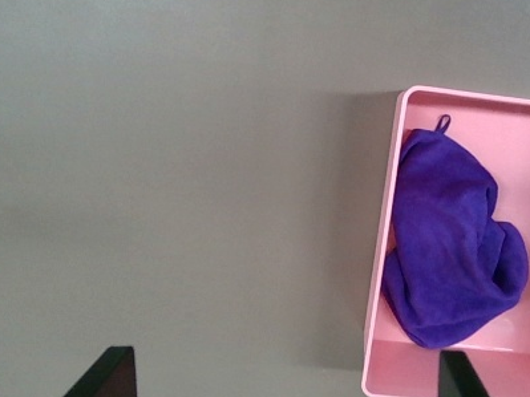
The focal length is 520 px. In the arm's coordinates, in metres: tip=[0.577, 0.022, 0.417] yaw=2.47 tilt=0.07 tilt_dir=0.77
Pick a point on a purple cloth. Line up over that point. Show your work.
Purple cloth: pixel (457, 267)
Spot straight below the gripper: (316, 155)
Error right in the picture ≈ 0.155 m
Error up in the picture ≈ -0.121 m
Picture right, in the arm's axes = (cos(yaw), sin(yaw)) = (cos(2.47), sin(2.47)) = (-0.783, 0.622)
Picture up, in the arm's axes = (-sin(yaw), cos(yaw)) = (-0.622, -0.783)
Move = error right × picture right + error up × picture up = 0.155 × (-0.783, 0.622) + (-0.121) × (-0.622, -0.783) = (-0.046, 0.191) m
Target = tip + move = (0.577, 0.022) + (-0.046, 0.191) = (0.531, 0.213) m
Distance to move = √((-0.046)² + 0.191²) = 0.196 m
Lined up to begin with (within 0.02 m)? 0.196 ≥ 0.02, so no
